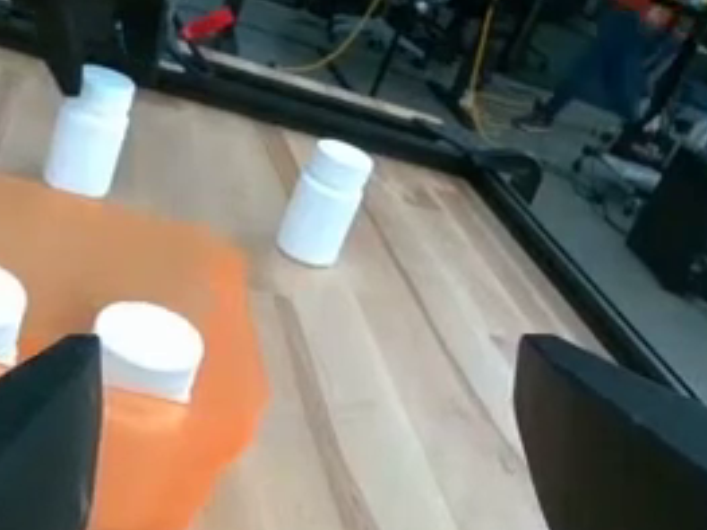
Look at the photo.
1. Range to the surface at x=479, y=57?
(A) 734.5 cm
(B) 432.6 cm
(B)
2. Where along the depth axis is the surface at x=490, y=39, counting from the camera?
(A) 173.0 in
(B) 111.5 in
(A)
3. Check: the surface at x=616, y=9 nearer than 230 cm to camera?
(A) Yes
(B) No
(B)
